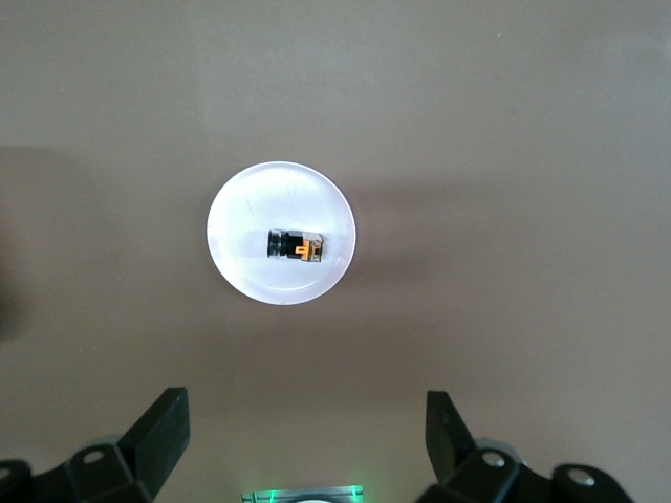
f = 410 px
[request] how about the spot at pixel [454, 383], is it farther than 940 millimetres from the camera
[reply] no
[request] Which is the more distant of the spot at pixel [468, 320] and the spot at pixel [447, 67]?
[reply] the spot at pixel [468, 320]
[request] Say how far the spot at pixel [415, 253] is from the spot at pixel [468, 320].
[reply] ~126 millimetres
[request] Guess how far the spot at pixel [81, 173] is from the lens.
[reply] ~496 millimetres
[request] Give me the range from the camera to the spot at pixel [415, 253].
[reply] ~534 millimetres
